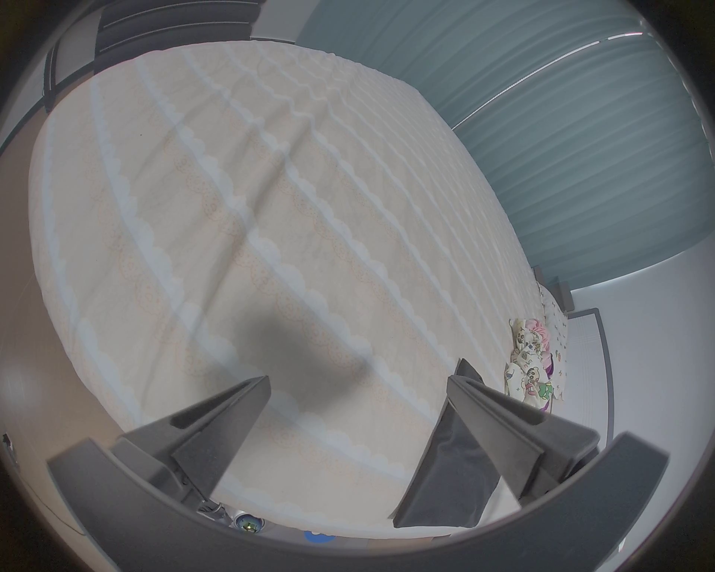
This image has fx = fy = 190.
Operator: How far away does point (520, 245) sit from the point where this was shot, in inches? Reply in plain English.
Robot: Point (520, 245) sits about 37.9 inches away.
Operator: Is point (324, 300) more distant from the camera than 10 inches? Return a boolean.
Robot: false
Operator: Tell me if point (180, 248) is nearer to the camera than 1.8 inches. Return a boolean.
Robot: false
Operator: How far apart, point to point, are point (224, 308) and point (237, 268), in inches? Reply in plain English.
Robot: Close to 1.2 inches.
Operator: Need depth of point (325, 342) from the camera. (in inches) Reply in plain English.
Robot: Maybe 6.0 inches.
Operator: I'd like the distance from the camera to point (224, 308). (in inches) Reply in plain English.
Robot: I'd say 4.6 inches.
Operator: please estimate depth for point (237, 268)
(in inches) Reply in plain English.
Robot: The camera is 5.0 inches from point (237, 268).
